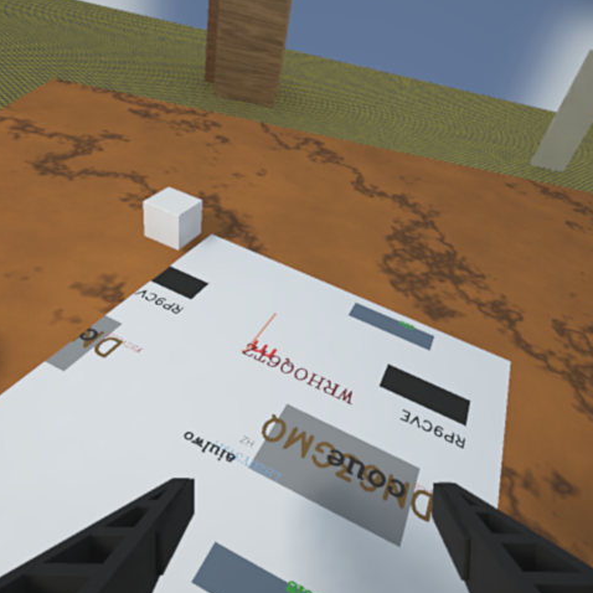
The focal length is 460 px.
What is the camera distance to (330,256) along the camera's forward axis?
0.323 m

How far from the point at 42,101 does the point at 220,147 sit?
16.8 cm

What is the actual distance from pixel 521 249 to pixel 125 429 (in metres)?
0.340

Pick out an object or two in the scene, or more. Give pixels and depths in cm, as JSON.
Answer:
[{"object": "block", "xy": [173, 217], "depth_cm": 28.3}]

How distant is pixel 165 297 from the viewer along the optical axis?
0.260 meters

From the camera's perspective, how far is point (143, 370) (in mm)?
219

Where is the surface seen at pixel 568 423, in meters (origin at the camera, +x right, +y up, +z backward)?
(0.148, -0.069, -0.241)

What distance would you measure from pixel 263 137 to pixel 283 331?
0.281m

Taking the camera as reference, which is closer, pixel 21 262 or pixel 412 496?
pixel 412 496

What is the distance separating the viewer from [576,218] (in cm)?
45.9

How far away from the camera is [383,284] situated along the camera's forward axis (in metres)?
0.308

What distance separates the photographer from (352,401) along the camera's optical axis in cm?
22.6

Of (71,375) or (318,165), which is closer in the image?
(71,375)

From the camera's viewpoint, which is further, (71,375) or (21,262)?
(21,262)

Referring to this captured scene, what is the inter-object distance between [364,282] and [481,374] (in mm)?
95

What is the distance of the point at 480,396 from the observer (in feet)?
0.801

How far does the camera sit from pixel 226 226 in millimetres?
328

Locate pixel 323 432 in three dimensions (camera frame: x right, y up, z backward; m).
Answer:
(0.012, -0.063, -0.210)
